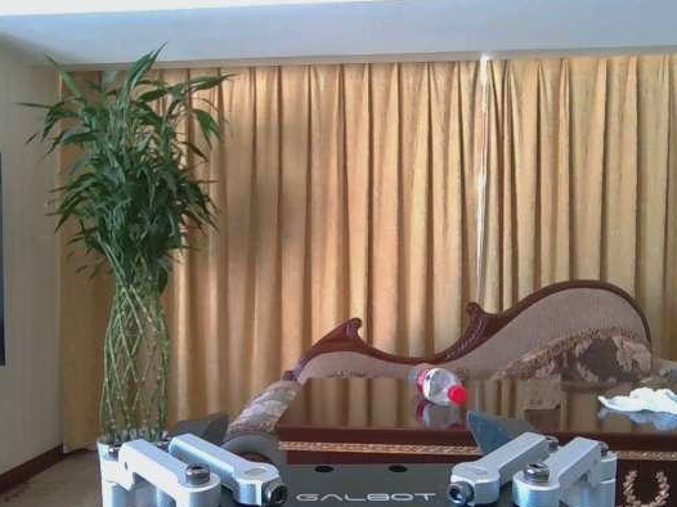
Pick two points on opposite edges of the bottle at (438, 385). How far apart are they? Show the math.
Physical size ≈ 6.7 cm
Edge pixels: (436, 402), (441, 368)
Size in the image = √((441 - 436)² + (402 - 368)²) = 34 px
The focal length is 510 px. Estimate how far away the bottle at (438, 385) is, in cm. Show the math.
Distance from the camera = focal length · physical size / size in the image = 510 · 6.7 / 34 = 100.5 cm
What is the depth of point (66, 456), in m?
3.066
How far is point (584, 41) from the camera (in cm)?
252.2
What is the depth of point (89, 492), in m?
2.559
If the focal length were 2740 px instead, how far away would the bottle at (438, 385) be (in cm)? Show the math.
Distance from the camera = focal length · physical size / size in the image = 2740 · 6.7 / 34 = 539.9 cm
